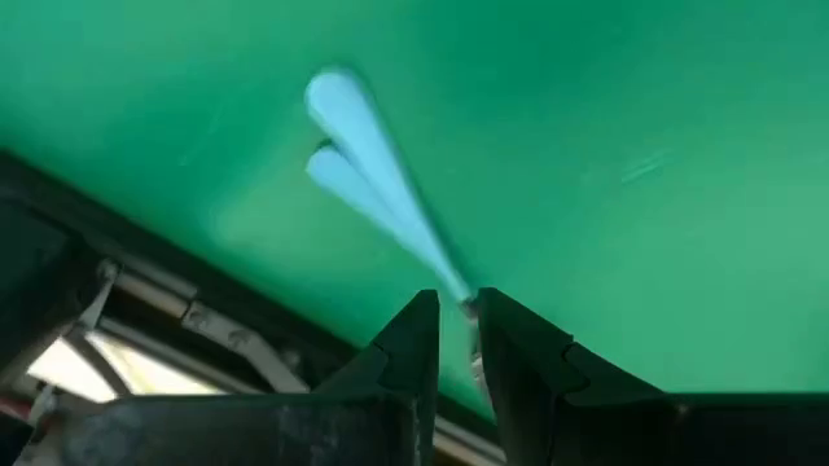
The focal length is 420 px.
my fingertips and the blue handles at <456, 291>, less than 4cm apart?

no

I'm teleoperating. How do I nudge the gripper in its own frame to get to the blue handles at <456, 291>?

0.7cm to the right, 3.1cm down and 7.1cm forward

